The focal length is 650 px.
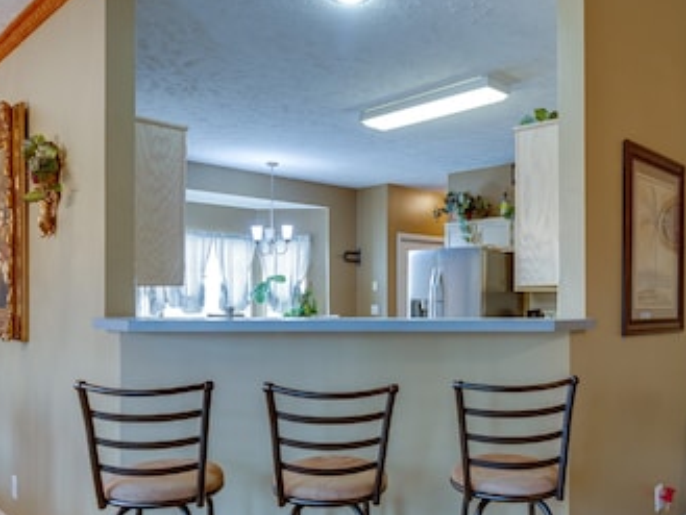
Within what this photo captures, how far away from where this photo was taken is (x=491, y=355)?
2.37 metres

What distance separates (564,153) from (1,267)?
285 centimetres

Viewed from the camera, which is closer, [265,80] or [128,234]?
[128,234]

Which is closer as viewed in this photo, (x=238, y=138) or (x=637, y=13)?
(x=637, y=13)

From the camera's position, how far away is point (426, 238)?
8105mm

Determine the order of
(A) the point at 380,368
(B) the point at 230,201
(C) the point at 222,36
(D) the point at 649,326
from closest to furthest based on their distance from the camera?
(A) the point at 380,368
(D) the point at 649,326
(C) the point at 222,36
(B) the point at 230,201

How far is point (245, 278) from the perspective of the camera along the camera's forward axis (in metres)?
8.02

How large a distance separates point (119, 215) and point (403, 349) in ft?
4.00

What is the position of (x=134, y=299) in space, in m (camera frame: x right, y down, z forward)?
(-0.83, 0.18, 2.71)

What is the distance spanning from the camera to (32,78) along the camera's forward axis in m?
3.34

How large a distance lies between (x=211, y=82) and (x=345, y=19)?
1.26m

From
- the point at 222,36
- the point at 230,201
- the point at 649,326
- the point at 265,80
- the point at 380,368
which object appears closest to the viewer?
the point at 380,368

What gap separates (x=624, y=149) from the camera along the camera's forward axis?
2.79 metres

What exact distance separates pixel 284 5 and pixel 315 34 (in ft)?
1.17

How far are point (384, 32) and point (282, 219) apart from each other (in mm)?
4915

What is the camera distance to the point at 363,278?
7.92m

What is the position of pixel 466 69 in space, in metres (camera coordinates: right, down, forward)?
(0.76, -1.13, 4.01)

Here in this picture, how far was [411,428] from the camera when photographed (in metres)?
2.38

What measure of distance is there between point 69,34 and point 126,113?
57 centimetres

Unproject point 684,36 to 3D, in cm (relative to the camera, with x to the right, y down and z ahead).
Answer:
(181, -116, 337)

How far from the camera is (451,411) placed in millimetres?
2365

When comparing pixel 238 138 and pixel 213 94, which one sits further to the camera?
pixel 238 138

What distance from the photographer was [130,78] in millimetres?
2713
